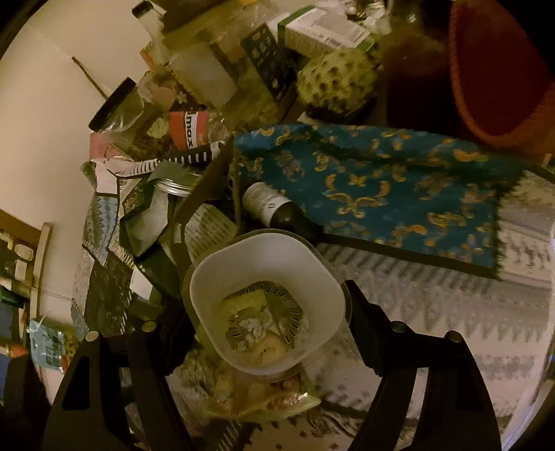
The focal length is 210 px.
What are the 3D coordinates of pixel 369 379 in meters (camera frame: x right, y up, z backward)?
(0.064, -0.097, -0.102)

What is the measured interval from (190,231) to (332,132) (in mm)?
136

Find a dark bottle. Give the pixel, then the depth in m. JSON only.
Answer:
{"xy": [278, 208], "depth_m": 0.150}

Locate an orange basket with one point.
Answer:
(500,69)

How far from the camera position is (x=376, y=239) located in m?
0.14

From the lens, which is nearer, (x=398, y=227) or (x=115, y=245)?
(x=398, y=227)

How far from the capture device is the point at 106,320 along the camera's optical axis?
0.25m

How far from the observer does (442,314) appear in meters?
0.10

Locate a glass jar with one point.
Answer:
[118,111]

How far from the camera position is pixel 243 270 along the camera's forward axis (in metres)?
0.11

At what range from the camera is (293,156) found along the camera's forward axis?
0.19 m

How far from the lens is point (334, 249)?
0.481ft

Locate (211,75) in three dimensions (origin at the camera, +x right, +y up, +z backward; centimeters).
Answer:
(-7.7, 20.2, -21.9)

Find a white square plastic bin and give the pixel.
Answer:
[267, 298]

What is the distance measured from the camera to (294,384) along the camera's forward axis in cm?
10.3

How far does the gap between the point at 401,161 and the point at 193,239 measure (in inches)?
6.61

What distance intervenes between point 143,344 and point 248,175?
0.18 meters

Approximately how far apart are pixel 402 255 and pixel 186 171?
0.576ft

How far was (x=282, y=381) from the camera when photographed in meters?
0.10

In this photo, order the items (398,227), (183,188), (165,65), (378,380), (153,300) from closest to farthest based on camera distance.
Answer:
(378,380) → (398,227) → (183,188) → (153,300) → (165,65)

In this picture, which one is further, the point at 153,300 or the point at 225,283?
the point at 153,300
